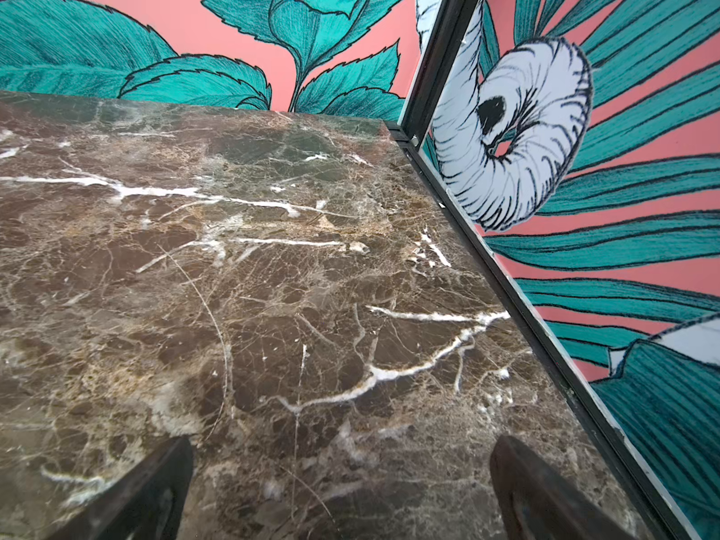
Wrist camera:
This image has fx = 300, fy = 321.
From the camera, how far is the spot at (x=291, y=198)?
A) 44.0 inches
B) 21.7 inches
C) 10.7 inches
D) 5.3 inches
C)
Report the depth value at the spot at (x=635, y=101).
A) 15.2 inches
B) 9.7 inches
B)
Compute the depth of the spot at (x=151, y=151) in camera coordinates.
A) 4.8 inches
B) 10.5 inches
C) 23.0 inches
B)
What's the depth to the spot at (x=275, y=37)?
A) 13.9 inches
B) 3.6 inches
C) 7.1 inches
A)
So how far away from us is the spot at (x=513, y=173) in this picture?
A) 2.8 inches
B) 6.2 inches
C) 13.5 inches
C)
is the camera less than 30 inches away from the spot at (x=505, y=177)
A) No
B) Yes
B)
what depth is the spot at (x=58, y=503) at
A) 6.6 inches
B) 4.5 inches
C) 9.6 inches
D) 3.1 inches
B)
